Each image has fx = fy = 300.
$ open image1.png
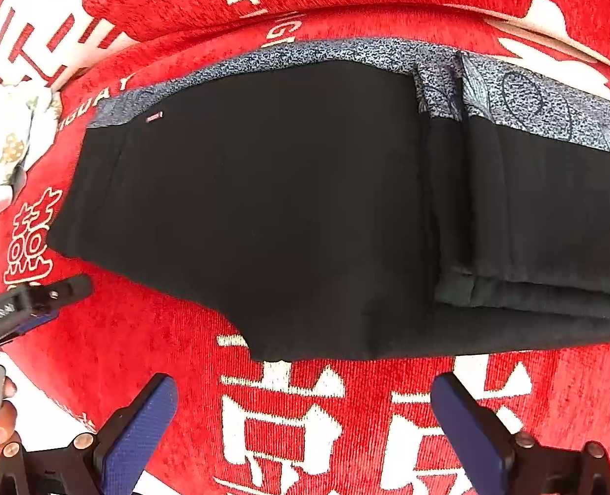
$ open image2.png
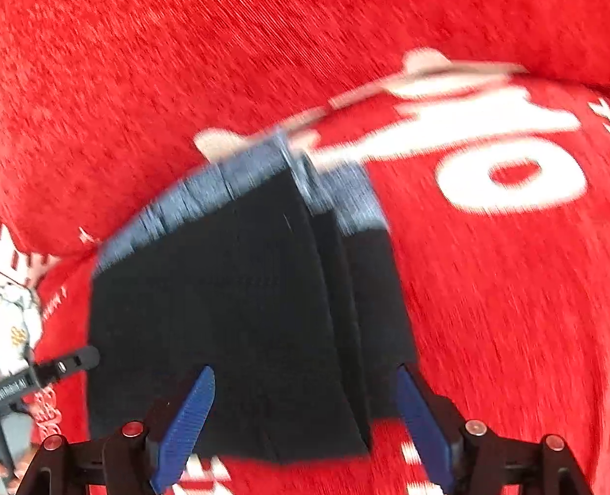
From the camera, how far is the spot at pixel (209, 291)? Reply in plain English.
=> As far as I can tell, the spot at pixel (209, 291) is 7.5in from the camera.
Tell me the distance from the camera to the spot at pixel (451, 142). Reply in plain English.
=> The photo places the spot at pixel (451, 142) at a depth of 7.9in.
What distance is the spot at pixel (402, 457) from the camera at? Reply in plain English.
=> The spot at pixel (402, 457) has a depth from the camera of 5.5in.
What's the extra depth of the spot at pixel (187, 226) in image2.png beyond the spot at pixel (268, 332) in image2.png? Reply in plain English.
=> Taking the spot at pixel (268, 332) in image2.png as the reference, the spot at pixel (187, 226) in image2.png is farther away by 2.0in.
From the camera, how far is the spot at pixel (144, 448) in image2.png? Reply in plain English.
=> The camera is separated from the spot at pixel (144, 448) in image2.png by 2.3in.
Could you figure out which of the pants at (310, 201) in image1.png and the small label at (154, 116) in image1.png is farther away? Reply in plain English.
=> As for the pants at (310, 201) in image1.png and the small label at (154, 116) in image1.png, the farther away is the small label.
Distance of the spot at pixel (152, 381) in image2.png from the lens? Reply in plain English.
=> The estimated depth of the spot at pixel (152, 381) in image2.png from the camera is 7.1in.
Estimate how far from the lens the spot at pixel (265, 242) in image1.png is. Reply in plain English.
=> From the lens, the spot at pixel (265, 242) in image1.png is about 6.9in away.
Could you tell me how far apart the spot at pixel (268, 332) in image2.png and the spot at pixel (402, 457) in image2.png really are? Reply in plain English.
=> The Euclidean distance from the spot at pixel (268, 332) in image2.png to the spot at pixel (402, 457) in image2.png measures 4.4in.
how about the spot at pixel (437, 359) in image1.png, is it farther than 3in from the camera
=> yes
